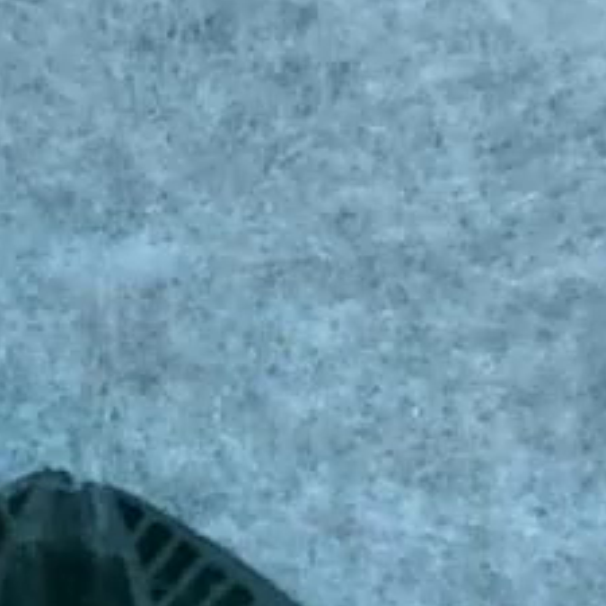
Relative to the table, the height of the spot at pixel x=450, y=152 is 0.0 in.
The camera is 6.0 in above the table.
